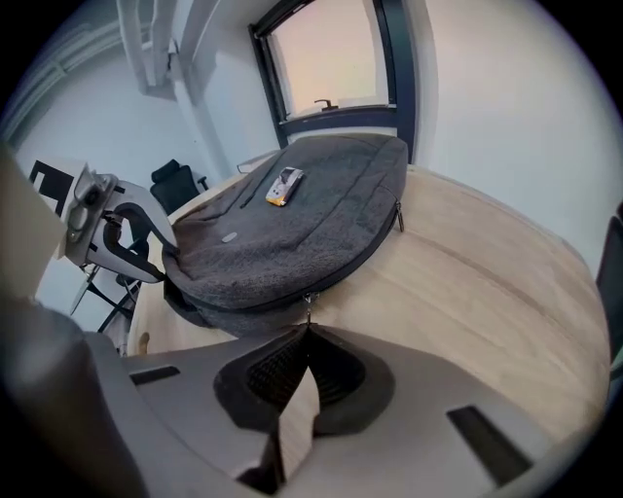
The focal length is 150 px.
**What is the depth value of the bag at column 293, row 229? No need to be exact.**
Approximately 0.17 meters.

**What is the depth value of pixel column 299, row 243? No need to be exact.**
Approximately 0.16 meters.

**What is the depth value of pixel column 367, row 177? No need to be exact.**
Approximately 0.18 meters.

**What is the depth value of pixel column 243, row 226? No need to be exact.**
Approximately 0.21 meters.

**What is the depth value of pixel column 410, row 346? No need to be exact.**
Approximately 0.10 meters.

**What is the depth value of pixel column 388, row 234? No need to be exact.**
Approximately 0.18 meters.

